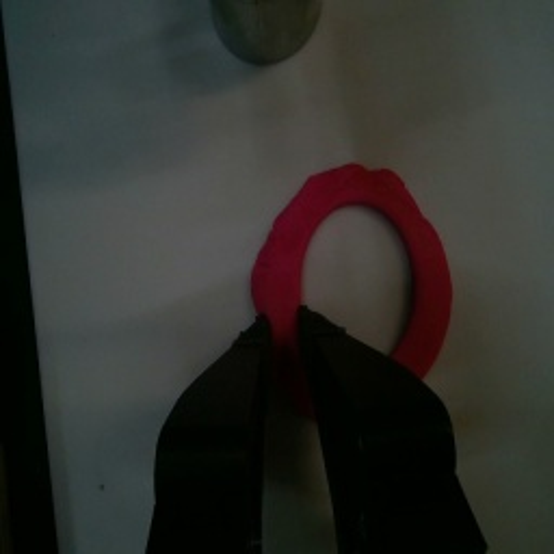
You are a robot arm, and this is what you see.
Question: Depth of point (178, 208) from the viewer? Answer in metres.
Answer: I'd estimate 0.163 m.

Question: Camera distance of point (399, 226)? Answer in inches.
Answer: Depth: 6.1 in.

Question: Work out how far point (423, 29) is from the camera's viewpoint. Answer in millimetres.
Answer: About 167 mm.

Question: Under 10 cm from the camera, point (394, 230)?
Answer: no

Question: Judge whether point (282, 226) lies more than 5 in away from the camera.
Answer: yes

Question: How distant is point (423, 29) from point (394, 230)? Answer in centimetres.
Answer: Best guess: 7.9 cm.

